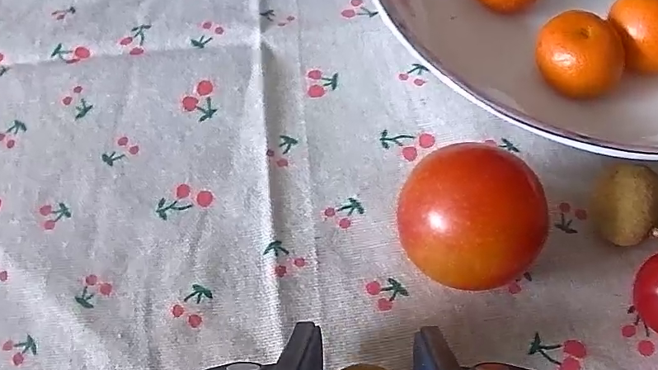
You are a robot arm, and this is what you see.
In image terms, which way, right or left, should the gripper shift to go from the large tomato at 473,216 over to the greenish longan?

right

In a Ken Burns effect going from the greenish longan to the large tomato at 473,216, does the view drift right or left?

left

Left or right: which direction should I push the cherry-print cloth at 125,135 to widen its gap from the photo's centre line?

left

On a centred gripper, which side is a bumper pad against the cherry-print cloth at 125,135 least needed, left or right?

right

